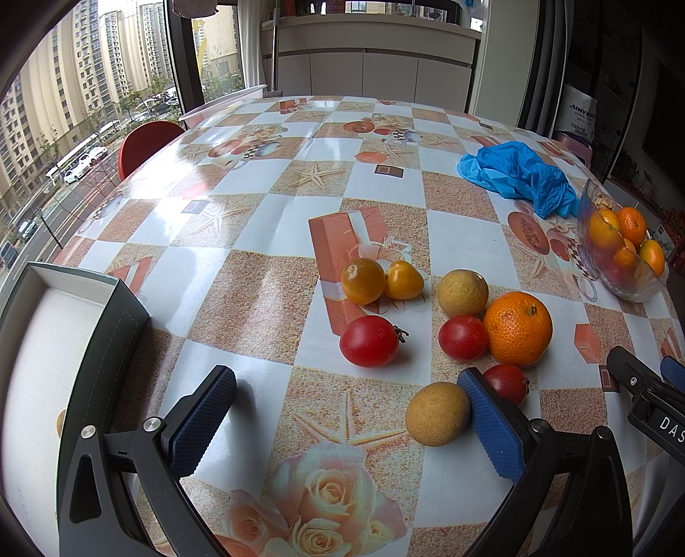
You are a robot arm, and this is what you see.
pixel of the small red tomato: (x=507, y=382)
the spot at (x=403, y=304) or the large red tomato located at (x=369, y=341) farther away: The spot at (x=403, y=304).
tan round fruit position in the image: (x=437, y=414)
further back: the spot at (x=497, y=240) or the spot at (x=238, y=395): The spot at (x=497, y=240).
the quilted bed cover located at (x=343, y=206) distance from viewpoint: Not in this picture.
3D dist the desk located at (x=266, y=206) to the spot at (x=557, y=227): 27 cm.
